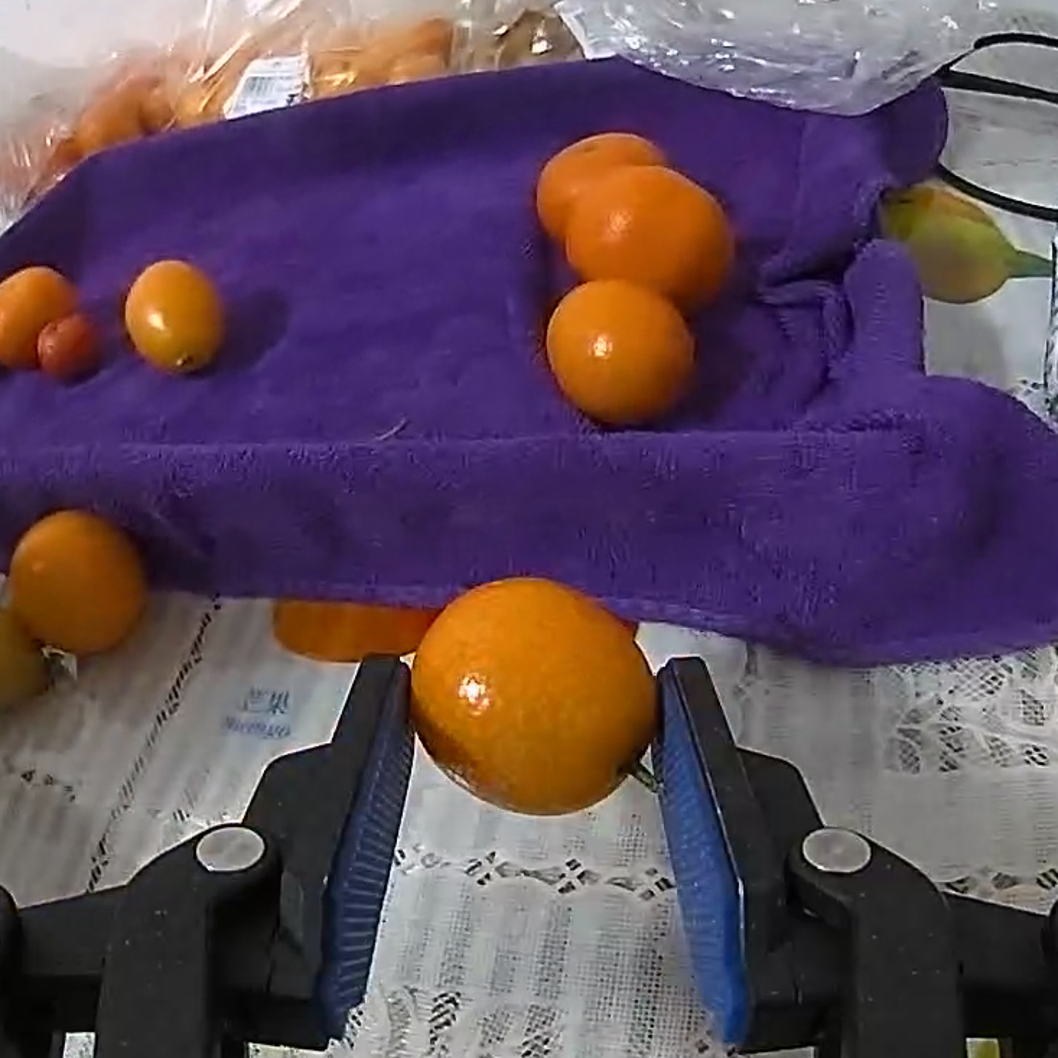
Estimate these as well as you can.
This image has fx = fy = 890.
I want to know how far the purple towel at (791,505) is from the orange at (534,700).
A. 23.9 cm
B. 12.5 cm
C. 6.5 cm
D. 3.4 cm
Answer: C
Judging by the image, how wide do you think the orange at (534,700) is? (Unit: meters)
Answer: 0.031 m.
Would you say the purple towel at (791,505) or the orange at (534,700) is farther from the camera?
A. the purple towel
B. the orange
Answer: A
